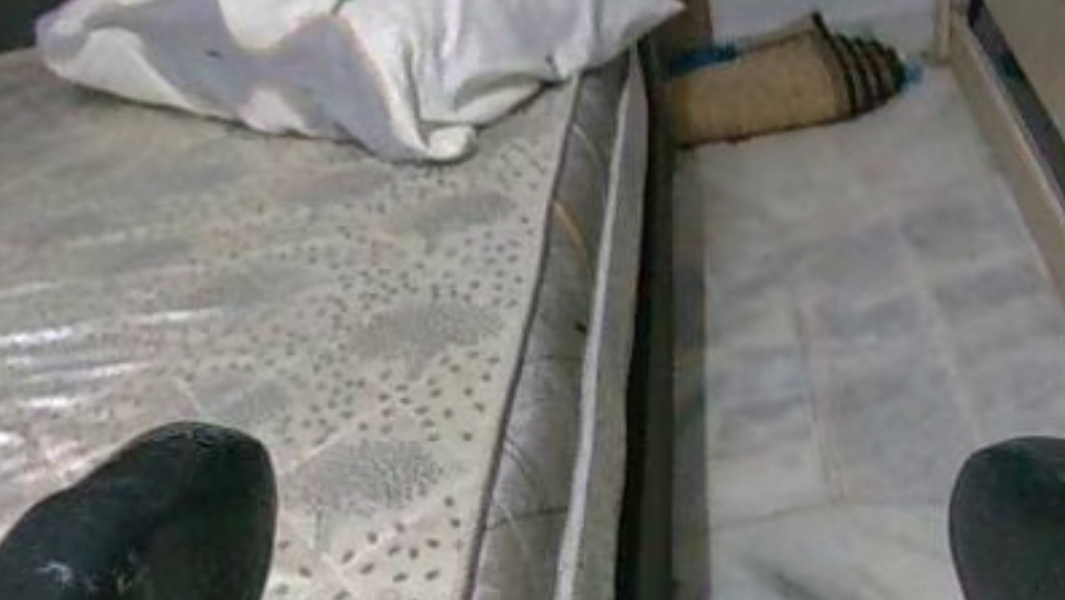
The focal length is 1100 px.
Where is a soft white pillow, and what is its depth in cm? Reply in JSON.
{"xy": [353, 14], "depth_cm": 93.3}
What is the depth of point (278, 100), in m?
1.024
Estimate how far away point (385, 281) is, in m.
0.799
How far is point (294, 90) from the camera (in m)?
1.000
